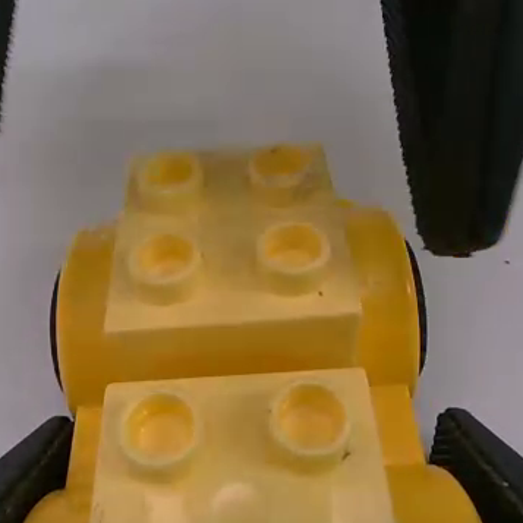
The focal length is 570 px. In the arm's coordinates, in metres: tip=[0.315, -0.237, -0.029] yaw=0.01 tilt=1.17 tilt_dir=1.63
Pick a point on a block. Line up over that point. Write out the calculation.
Block: pixel (236, 479)
Spot straight below the gripper: (257, 447)
Error right in the picture ≈ 0.001 m
Error up in the picture ≈ -0.015 m
Picture right, in the arm's axes = (cos(yaw), sin(yaw)) = (cos(0.01), sin(0.01)) = (1.000, 0.010)
Picture up, in the arm's axes = (-sin(yaw), cos(yaw)) = (-0.010, 1.000)
Move = error right · picture right + error up · picture up = 0.001 · (1.000, 0.010) + (-0.015) · (-0.010, 1.000) = (0.001, -0.015) m
Target = tip + move = (0.315, -0.237) + (0.001, -0.015) = (0.316, -0.252) m
Length of the move = √(0.001² + (-0.015)²) = 0.015 m
Lined up already (within 0.02 m)? 0.015 < 0.02, so yes
